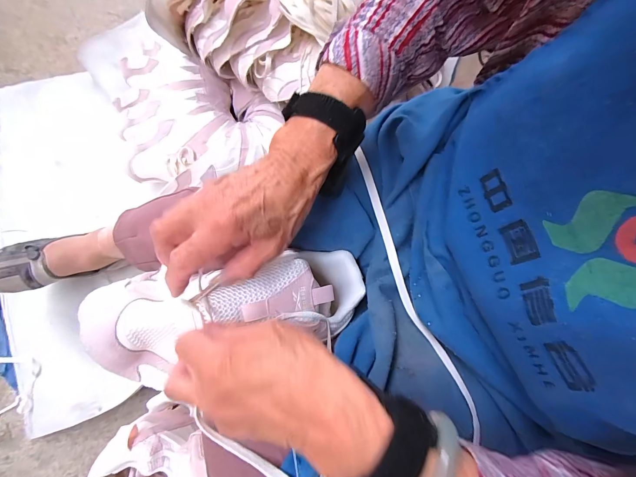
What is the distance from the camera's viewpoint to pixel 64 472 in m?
0.572

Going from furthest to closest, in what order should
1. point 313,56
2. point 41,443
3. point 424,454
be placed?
1. point 41,443
2. point 313,56
3. point 424,454

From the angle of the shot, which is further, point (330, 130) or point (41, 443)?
point (41, 443)

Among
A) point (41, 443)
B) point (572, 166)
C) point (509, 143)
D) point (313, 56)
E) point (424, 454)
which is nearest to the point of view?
point (424, 454)

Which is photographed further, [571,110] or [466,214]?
[466,214]

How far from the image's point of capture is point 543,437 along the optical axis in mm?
264

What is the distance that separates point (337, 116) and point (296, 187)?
5.9 cm

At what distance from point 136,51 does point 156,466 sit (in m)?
0.819

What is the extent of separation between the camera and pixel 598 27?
156mm

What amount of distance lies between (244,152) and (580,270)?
0.534m

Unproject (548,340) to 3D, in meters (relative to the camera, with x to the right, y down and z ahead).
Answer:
(0.144, 0.064, 0.198)

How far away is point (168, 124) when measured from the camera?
591mm

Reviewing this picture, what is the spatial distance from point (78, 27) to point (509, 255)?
1.123 metres

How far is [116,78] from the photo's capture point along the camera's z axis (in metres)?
0.746

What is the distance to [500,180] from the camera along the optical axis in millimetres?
228

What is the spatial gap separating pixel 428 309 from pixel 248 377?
0.602 ft

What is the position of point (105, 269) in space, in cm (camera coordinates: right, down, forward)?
(-41.2, 5.9, 61.2)

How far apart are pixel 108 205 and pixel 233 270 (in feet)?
1.984

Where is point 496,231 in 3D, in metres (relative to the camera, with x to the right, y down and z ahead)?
(0.132, -0.005, 0.234)

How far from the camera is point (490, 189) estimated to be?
0.235m

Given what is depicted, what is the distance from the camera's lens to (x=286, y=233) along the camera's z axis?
0.239 meters

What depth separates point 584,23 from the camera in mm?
165

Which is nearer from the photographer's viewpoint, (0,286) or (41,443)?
(0,286)
